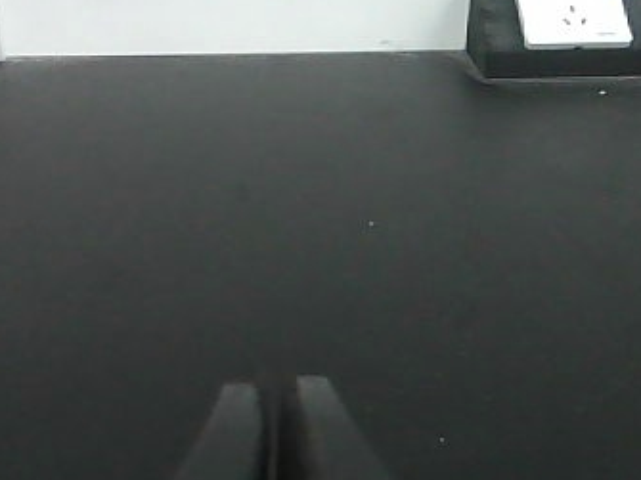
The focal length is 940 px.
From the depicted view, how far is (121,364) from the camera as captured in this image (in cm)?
42.1

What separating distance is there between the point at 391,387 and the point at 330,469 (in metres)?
0.319

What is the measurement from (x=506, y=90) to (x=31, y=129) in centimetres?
37.0

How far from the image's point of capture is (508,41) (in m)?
0.779

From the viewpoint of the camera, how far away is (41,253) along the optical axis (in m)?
0.512

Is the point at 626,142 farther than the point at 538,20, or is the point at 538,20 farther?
the point at 538,20

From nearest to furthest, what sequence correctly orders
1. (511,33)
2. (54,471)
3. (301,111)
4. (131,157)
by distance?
(54,471)
(131,157)
(301,111)
(511,33)

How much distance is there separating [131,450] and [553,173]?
1.156ft

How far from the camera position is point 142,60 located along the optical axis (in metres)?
0.838

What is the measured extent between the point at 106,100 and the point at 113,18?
0.134 meters

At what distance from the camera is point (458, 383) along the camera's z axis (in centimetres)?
41.0

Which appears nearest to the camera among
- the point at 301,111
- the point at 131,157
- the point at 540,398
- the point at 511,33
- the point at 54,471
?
the point at 54,471

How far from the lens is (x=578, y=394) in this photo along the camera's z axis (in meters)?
0.405

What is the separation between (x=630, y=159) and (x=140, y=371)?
14.71 inches

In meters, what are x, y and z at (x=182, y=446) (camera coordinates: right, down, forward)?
(-0.054, 0.082, 0.373)

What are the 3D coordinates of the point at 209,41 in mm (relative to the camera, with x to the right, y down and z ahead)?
(-101, -182, 852)

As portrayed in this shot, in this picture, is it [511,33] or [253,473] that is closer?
[253,473]

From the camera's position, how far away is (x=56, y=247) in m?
0.520

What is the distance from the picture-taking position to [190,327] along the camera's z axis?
448 millimetres

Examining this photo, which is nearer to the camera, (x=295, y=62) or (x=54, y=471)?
(x=54, y=471)

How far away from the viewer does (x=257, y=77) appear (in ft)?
2.591

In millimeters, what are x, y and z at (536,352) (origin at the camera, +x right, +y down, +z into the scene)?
(97, 51, 431)
